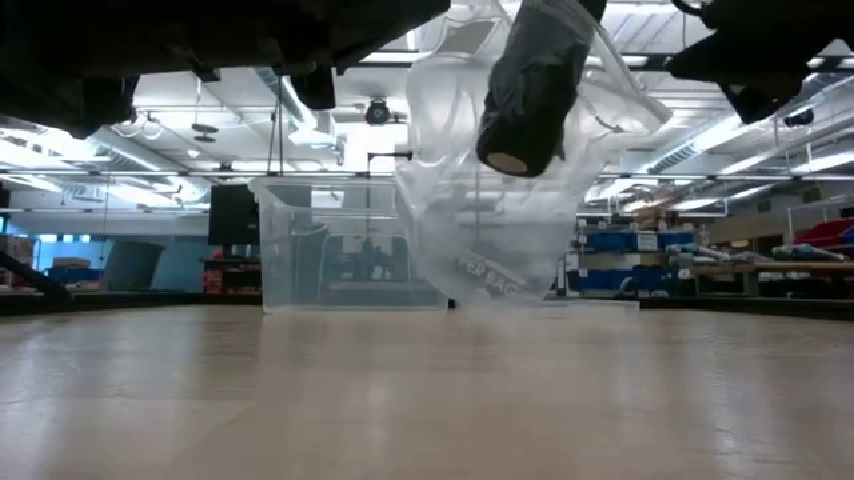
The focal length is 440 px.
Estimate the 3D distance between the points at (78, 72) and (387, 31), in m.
0.162
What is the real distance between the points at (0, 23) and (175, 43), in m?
0.098
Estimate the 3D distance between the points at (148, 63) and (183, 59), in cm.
1.8
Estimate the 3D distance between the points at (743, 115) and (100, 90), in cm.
41.5
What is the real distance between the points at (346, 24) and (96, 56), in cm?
12.3
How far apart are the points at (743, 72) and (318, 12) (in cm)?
23.1
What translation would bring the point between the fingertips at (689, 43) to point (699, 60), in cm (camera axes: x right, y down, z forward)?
1.5, 0.3, 1.5
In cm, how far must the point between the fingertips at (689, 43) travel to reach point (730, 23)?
2.2
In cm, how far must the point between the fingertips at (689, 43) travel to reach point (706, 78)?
3.2
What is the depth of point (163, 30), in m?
0.211
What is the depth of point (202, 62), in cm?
22.9
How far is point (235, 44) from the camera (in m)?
0.223
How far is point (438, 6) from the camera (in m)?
0.249
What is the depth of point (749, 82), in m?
0.247
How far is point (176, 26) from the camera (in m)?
0.209
